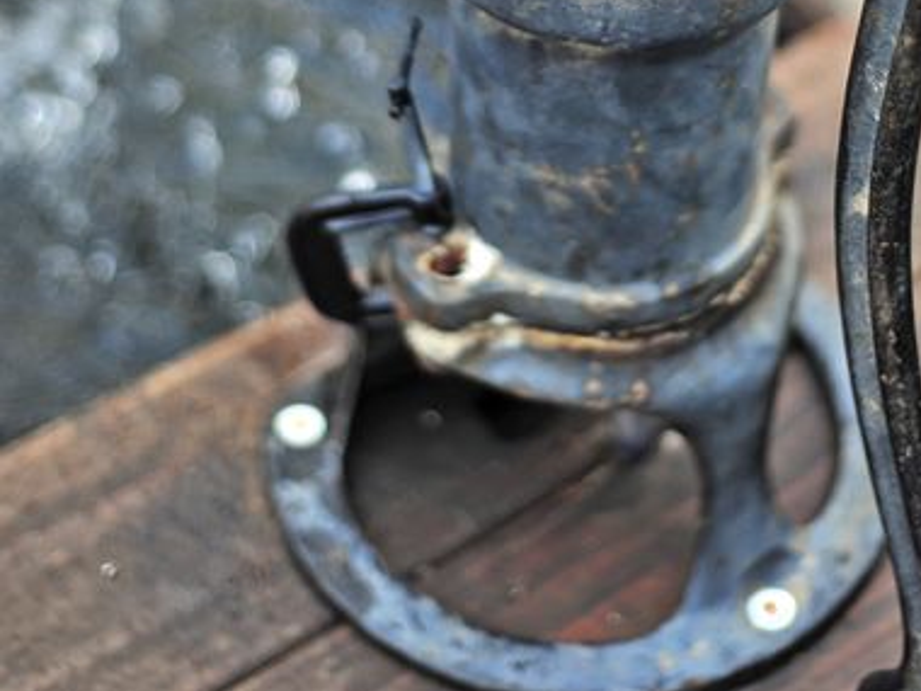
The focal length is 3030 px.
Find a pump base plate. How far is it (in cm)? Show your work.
Pixel: (725, 575)
Endpoints: (304, 570), (871, 503)
Apparent size = sqrt((871 - 304)^2 + (570 - 503)^2) = 571 px
Real size ≈ 17.9 cm
Depth = focal length * real size / apparent size = 3030 * 17.9 / 571 = 95.0 cm
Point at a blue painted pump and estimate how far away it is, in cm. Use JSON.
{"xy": [648, 3], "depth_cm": 80.2}
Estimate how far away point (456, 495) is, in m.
1.00
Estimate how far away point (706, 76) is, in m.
0.85
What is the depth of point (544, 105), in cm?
85.5
